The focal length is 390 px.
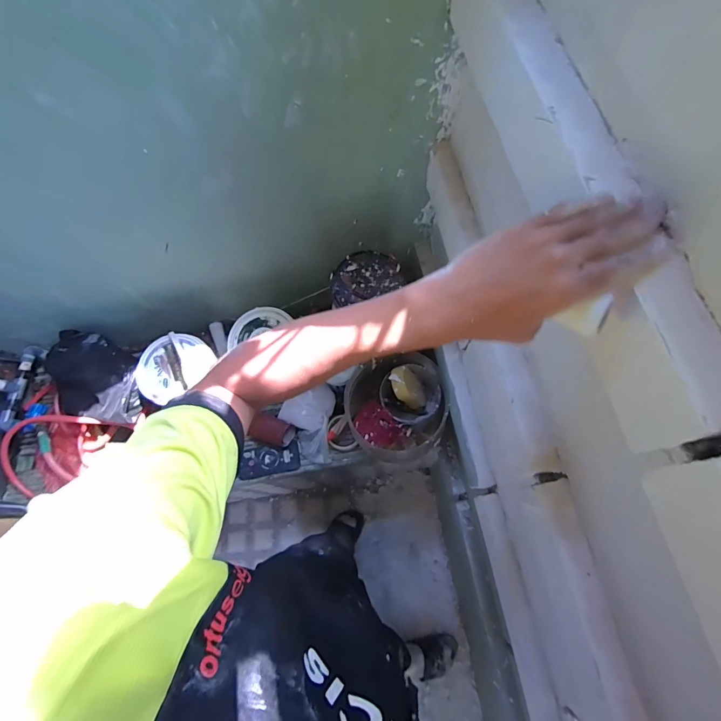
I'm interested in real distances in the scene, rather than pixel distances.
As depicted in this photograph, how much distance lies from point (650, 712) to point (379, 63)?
85.0 centimetres

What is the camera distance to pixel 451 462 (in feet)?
3.41

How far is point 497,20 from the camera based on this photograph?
1.271 feet

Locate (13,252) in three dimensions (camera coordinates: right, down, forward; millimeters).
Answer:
(-891, -277, 998)

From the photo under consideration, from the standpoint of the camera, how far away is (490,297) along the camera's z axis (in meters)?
0.28

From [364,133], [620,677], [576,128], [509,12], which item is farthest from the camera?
[364,133]

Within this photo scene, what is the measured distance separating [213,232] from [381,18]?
19.63 inches

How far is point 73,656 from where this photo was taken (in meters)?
0.18

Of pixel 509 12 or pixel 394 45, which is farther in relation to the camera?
pixel 394 45

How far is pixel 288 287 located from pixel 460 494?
69.0 centimetres

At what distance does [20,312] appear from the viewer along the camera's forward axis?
1.03m

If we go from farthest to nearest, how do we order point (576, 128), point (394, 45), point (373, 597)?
point (373, 597), point (394, 45), point (576, 128)

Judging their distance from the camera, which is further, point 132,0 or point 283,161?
point 283,161

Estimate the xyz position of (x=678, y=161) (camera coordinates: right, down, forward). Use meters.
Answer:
(0.233, -0.146, 0.285)

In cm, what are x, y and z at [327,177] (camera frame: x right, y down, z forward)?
(-6.1, -34.2, 72.6)

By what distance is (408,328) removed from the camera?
11.91 inches

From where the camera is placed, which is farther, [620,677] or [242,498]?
[242,498]

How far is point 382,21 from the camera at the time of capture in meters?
0.51

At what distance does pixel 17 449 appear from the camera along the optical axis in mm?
1018

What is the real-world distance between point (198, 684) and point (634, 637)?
444mm

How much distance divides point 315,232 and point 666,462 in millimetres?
734

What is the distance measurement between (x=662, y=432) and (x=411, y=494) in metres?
1.31

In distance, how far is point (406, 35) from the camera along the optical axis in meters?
0.53
